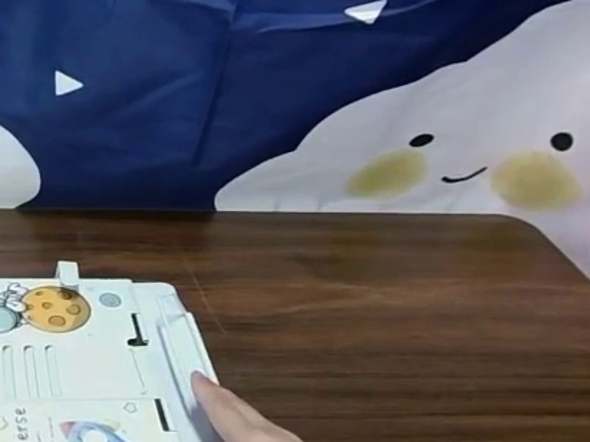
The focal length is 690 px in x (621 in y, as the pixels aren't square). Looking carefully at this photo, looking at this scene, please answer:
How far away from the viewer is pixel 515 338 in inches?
25.33

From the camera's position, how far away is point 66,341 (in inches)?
19.51

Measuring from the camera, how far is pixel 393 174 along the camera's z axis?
732 mm

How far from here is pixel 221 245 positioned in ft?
2.18

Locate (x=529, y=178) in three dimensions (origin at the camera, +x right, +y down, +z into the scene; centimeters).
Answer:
(20.5, -4.2, 76.9)

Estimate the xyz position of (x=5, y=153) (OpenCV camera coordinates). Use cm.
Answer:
(-24.5, -6.9, 57.0)

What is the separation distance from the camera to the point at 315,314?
60.7 cm

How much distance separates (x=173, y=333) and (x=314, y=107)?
23.2cm

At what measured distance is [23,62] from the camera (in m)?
0.54

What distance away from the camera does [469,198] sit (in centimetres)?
78.0

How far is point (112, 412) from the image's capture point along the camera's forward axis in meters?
0.45

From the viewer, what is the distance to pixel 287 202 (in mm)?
730

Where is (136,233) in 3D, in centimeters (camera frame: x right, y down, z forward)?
(-14.4, 1.2, 65.5)

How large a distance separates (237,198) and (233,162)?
8.6 centimetres
